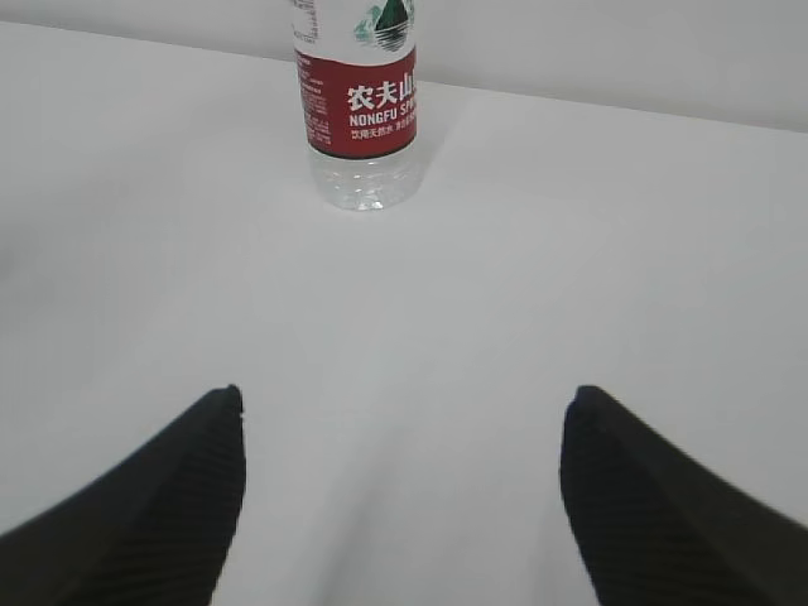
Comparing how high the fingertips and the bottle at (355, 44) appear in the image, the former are lower.
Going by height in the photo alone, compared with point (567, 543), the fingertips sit higher.
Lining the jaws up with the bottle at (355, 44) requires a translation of 0.017 m left and 0.053 m up.
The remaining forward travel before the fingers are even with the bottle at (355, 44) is 0.213 m.
